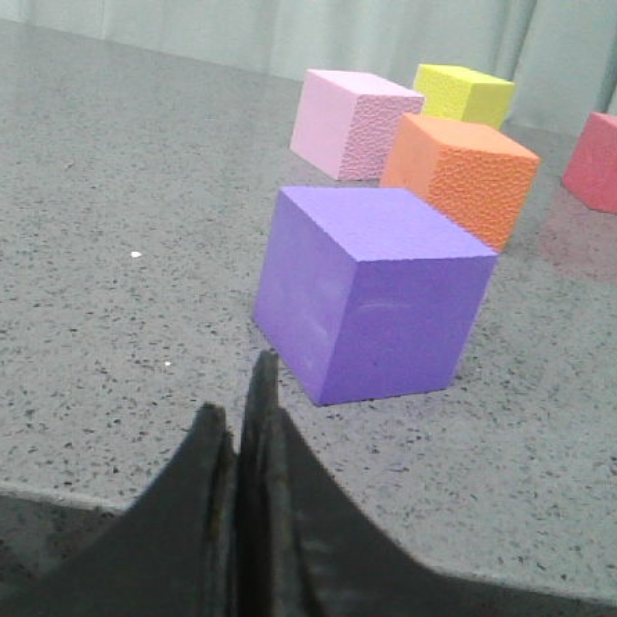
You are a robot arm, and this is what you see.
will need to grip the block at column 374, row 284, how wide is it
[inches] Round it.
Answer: I'd put it at 3 in.
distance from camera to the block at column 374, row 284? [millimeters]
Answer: I'd estimate 222 mm.
